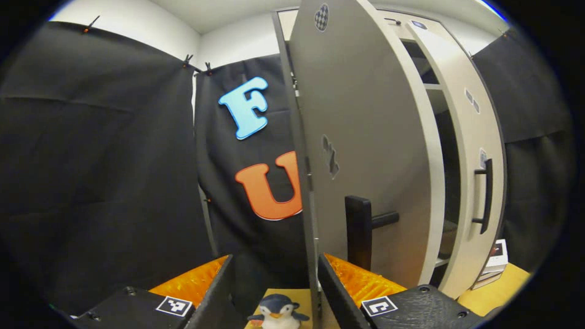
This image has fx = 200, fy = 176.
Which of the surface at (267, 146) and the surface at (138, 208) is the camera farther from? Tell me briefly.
That would be the surface at (267, 146).
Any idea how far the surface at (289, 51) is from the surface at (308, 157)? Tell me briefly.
~24.3 centimetres
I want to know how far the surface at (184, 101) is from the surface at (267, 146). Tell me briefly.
Approximately 46.7 centimetres.
